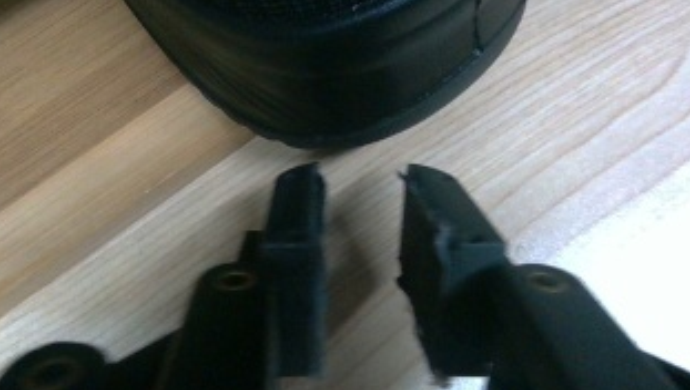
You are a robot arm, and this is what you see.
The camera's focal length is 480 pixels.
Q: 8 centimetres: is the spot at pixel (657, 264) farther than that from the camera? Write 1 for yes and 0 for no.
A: 1
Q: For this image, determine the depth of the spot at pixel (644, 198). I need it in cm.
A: 12.4 centimetres
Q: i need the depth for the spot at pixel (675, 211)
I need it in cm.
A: 12.3 centimetres
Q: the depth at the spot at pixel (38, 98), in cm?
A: 13.2 centimetres
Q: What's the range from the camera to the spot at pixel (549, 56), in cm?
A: 13.5 centimetres
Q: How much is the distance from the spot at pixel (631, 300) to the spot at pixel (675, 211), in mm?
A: 25 millimetres
